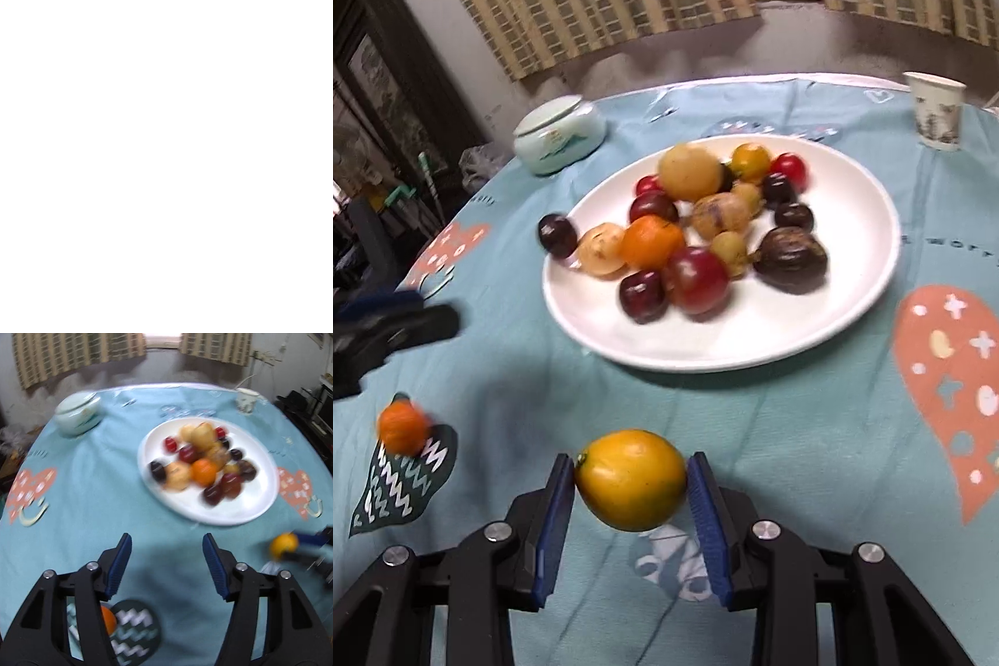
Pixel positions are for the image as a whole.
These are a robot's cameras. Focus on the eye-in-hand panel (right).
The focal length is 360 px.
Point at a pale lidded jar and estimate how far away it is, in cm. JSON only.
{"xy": [560, 135], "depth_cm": 38.5}
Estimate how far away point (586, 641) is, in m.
0.14
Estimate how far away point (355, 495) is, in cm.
26.3
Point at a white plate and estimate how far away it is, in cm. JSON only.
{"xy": [843, 324], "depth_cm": 14.5}
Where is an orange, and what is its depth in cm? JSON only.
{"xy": [651, 241], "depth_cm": 21.3}
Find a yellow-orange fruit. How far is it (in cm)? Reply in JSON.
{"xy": [631, 479], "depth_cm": 11.2}
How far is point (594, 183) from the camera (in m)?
0.37
